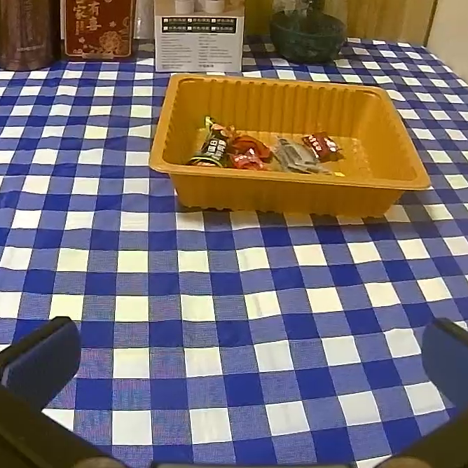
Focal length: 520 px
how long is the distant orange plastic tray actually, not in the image 0.276 m.
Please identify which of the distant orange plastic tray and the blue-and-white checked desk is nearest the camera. The blue-and-white checked desk is closest.
